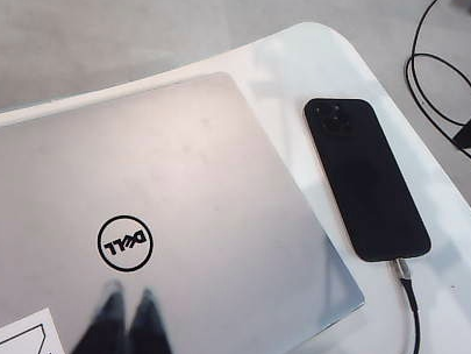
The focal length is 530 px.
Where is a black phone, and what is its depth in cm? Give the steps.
Location: (377, 209)
Opposite edges: (330, 99), (398, 257)
Size in the image = √((398 - 330)² + (257 - 99)²) = 172 px
Actual size ≈ 16.2 cm
Depth = focal length × actual size / size in the image = 530 × 16.2 / 172 = 49.9 cm
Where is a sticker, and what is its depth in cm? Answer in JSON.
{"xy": [23, 349], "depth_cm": 31.7}
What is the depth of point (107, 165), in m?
0.402
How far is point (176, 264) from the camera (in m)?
0.378
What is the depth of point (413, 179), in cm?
52.9
